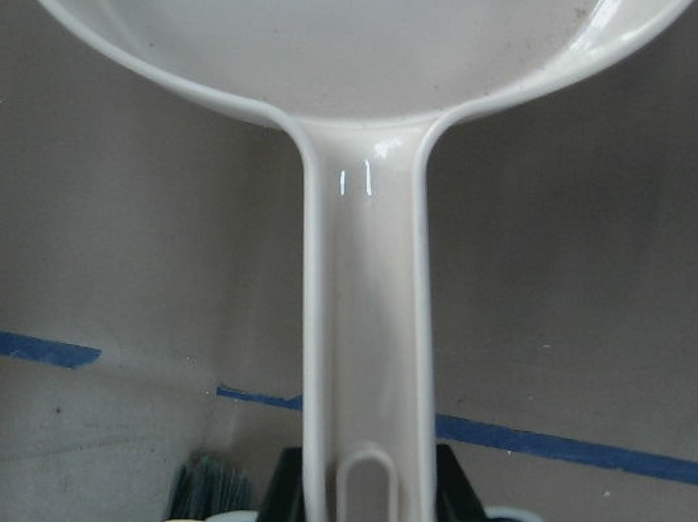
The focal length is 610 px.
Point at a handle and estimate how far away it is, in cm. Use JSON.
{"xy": [368, 440], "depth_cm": 15.1}
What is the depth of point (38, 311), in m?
0.256
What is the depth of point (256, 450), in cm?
26.1
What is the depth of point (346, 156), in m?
0.163
